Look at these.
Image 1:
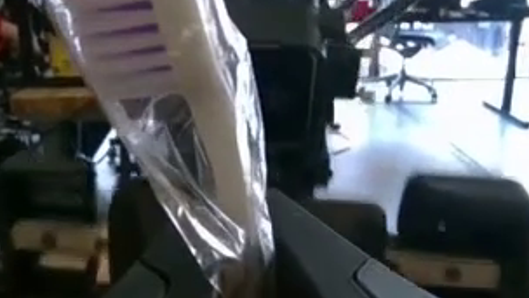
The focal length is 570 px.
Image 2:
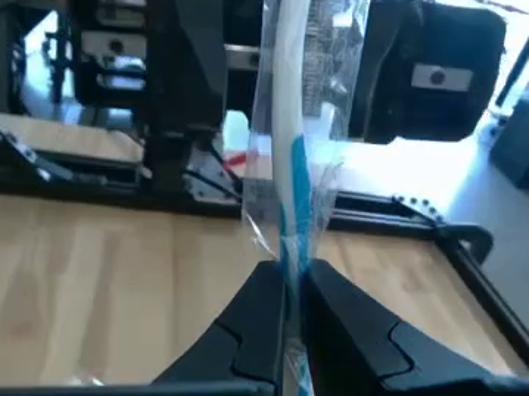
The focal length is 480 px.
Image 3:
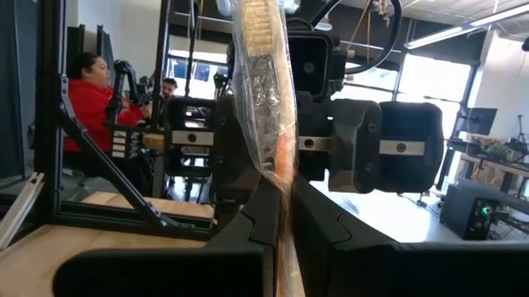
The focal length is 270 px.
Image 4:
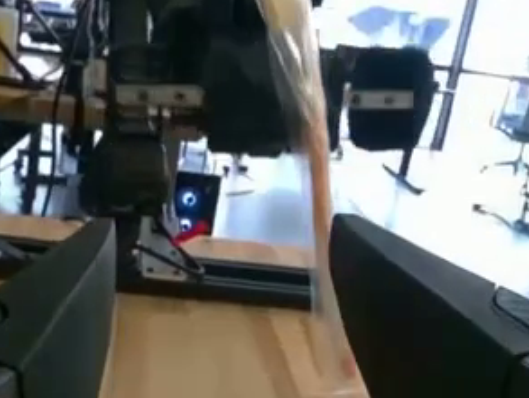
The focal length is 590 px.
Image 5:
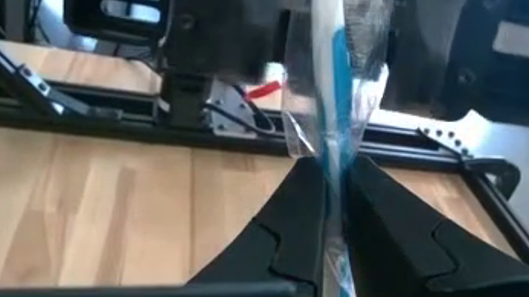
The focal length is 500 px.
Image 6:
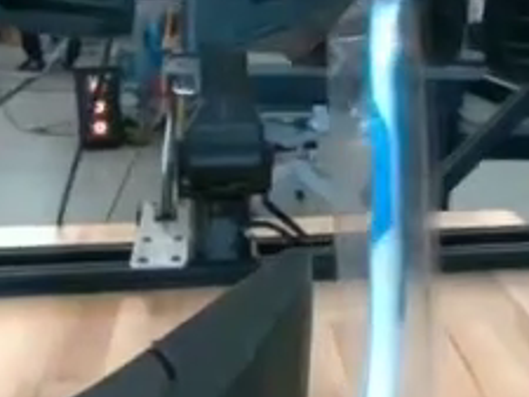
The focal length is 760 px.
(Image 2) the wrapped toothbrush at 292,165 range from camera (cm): 10
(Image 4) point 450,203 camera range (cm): 431
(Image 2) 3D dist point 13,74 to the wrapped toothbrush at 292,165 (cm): 166
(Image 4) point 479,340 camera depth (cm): 7
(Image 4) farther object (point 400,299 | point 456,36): point 456,36
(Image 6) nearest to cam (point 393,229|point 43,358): point 393,229
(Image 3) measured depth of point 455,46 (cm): 420
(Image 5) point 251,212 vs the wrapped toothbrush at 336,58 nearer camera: wrapped toothbrush at 336,58
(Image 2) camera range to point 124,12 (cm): 20
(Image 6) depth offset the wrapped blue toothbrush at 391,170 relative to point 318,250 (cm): -61
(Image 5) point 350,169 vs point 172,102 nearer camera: point 350,169
